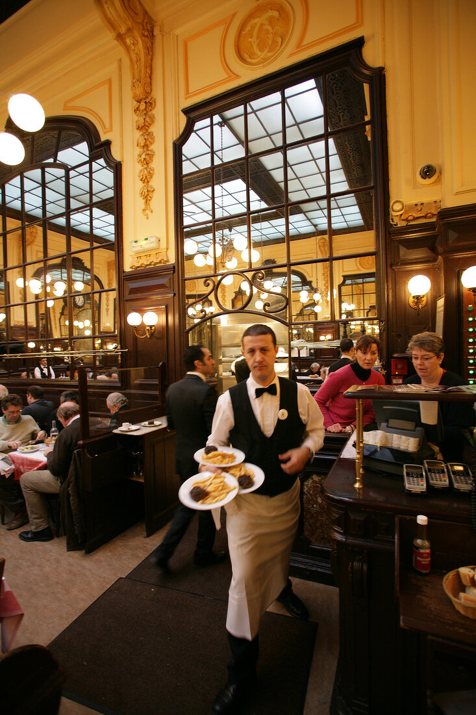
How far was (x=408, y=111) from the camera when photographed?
12.0 ft

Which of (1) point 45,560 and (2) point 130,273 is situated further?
(2) point 130,273

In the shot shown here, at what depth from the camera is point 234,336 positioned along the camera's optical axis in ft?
34.1

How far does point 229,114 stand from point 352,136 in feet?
8.06

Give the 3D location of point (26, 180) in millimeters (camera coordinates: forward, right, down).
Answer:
(8188, -5254, -4405)

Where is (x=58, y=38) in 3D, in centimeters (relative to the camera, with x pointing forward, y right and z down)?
(589, -321, -570)

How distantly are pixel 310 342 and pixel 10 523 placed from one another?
4258mm

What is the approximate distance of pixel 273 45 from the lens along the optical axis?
4.48 metres

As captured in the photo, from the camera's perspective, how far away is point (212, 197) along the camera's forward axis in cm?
490

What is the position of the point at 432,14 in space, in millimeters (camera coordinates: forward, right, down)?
(3580, 2120, -3729)

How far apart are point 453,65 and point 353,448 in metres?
4.06

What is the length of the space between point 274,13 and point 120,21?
229 centimetres

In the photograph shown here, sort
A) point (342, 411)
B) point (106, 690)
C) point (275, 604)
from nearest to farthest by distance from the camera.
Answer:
point (106, 690), point (275, 604), point (342, 411)

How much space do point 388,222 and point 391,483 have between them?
3.18 meters

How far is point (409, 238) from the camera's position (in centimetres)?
363

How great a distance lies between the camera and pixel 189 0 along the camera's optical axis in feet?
16.2

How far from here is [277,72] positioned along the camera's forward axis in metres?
4.40

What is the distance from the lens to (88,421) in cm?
333

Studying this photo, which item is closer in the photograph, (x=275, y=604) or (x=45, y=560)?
(x=275, y=604)

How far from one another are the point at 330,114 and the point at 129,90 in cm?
333

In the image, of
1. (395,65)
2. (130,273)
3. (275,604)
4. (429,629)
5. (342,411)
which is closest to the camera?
(429,629)

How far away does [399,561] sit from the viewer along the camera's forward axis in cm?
134

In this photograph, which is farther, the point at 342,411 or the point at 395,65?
the point at 395,65
